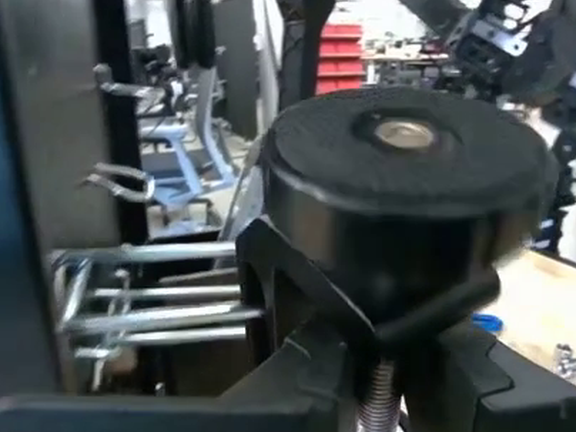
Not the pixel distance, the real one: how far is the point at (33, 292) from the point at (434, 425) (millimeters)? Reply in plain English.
The point at (434, 425) lies at a distance from the point at (33, 292) of about 74 millimeters.
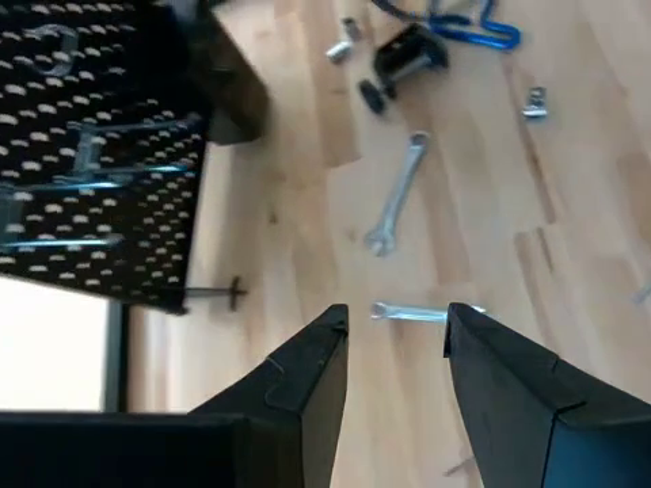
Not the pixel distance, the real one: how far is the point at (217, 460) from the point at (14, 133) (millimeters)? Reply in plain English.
The point at (14, 133) lies at a distance from the point at (217, 460) of about 392 millimeters.
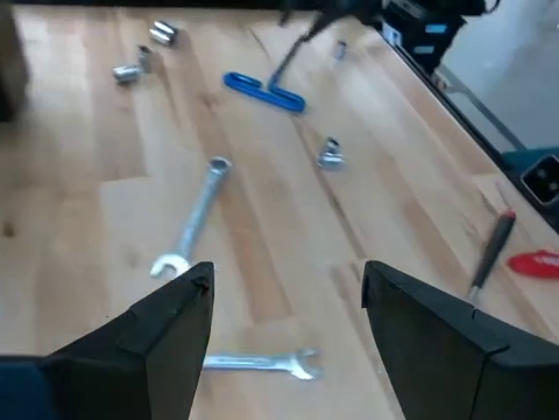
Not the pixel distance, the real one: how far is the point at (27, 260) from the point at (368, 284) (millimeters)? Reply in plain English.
The point at (368, 284) lies at a distance from the point at (27, 260) of about 273 millimeters.
